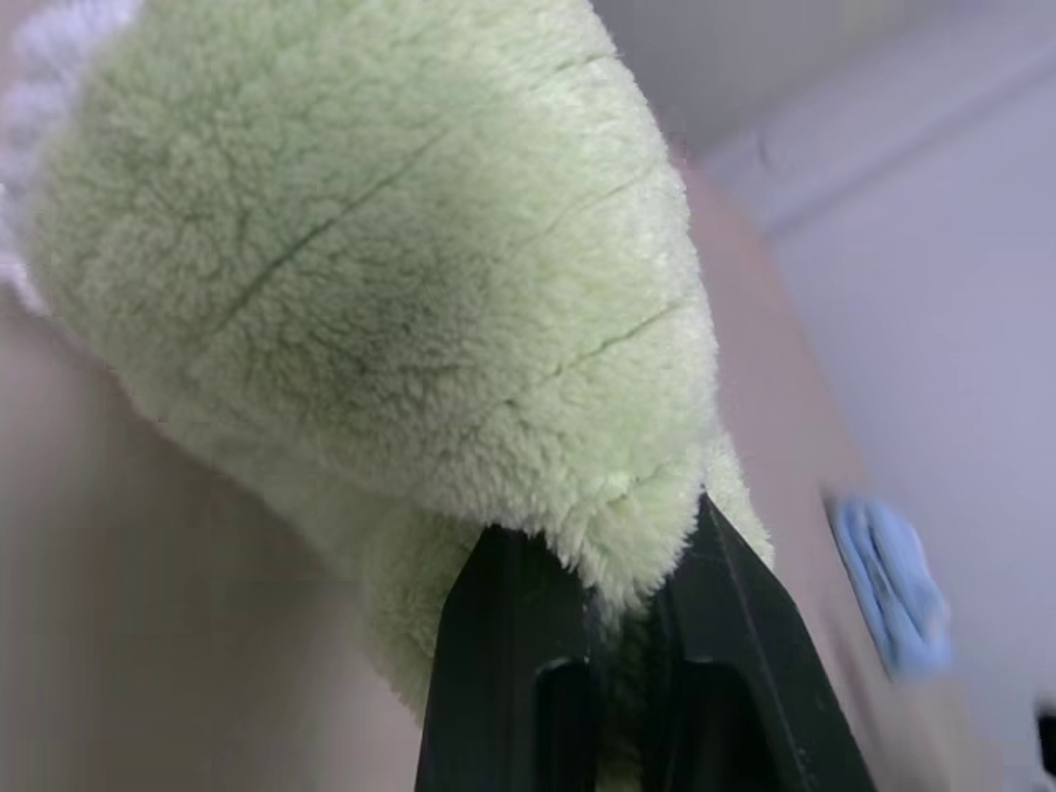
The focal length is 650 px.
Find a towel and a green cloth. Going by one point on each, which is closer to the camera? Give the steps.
Towel: at (896, 589), depth ≈ 55.5 cm
Green cloth: at (368, 246), depth ≈ 6.2 cm
Depths: 6.2 < 55.5
Answer: green cloth
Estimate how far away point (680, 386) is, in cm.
6.8
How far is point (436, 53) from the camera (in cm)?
6.2
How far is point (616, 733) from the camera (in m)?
0.068
